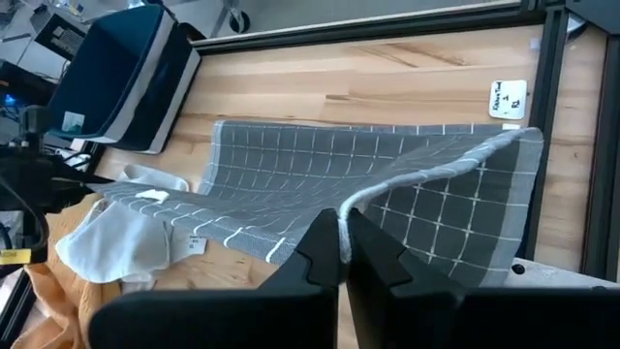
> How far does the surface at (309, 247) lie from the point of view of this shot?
7.5 cm
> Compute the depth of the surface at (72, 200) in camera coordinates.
39.5 cm
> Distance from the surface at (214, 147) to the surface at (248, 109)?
9.2 cm
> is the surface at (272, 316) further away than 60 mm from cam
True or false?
false
